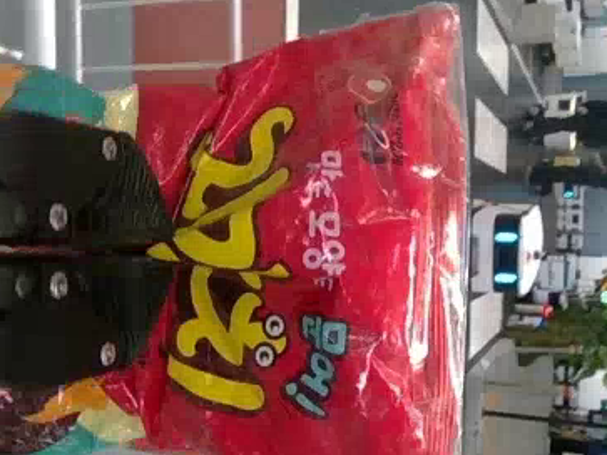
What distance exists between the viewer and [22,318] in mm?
123

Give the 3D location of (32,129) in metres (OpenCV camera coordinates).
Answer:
(-0.048, -0.017, 0.126)

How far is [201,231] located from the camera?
0.155 meters

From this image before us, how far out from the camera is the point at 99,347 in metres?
0.138

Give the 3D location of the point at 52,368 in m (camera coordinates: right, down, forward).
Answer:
(-0.046, 0.026, 0.129)

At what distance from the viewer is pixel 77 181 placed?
0.445 feet

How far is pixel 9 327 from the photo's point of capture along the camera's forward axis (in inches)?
4.73

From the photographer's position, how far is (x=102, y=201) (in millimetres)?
141

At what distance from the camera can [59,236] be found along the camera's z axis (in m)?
0.131

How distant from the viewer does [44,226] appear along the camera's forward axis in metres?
0.129

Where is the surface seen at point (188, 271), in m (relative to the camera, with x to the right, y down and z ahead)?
(-0.027, 0.011, 0.160)

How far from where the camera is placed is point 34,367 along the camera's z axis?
12.5 centimetres
